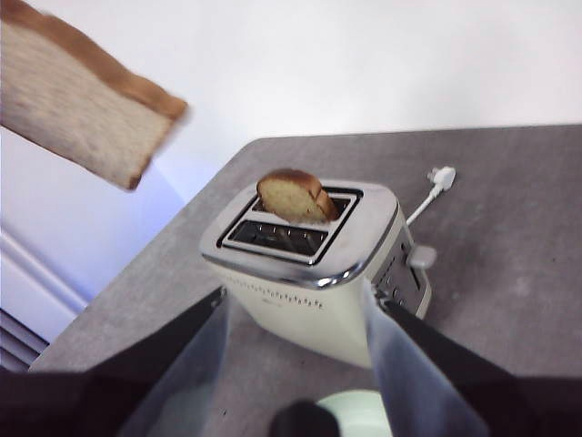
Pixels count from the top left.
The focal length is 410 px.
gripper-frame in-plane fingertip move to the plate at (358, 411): Right 6.7 cm; down 29.2 cm
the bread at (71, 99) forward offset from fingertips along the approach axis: 5.2 cm
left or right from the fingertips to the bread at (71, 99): Left
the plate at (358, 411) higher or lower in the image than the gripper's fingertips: Lower
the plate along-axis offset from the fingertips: 23.0 cm
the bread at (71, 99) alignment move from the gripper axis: Left 8.9 cm; up 5.7 cm
